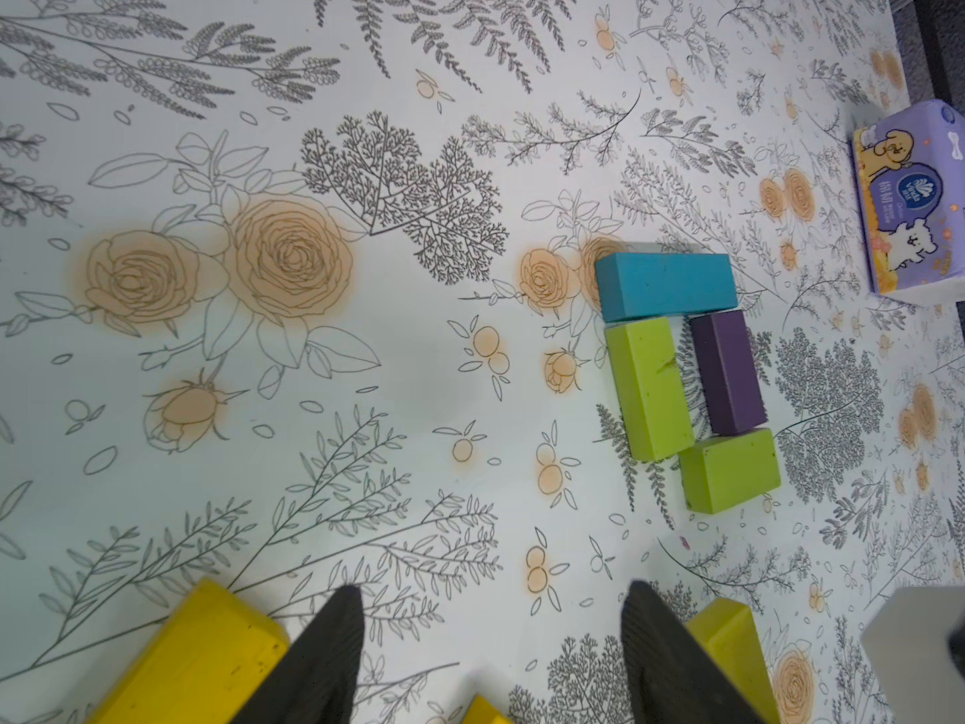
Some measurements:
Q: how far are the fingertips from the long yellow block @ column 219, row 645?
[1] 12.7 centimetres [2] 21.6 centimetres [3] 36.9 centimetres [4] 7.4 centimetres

[4]

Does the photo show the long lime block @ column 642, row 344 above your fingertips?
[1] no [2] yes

[2]

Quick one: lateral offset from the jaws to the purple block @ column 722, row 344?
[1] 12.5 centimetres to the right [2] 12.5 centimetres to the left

[1]

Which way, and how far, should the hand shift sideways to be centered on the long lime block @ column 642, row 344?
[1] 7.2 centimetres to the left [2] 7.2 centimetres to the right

[2]

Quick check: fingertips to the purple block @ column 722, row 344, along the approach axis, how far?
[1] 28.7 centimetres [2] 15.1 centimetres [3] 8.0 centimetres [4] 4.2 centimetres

[2]

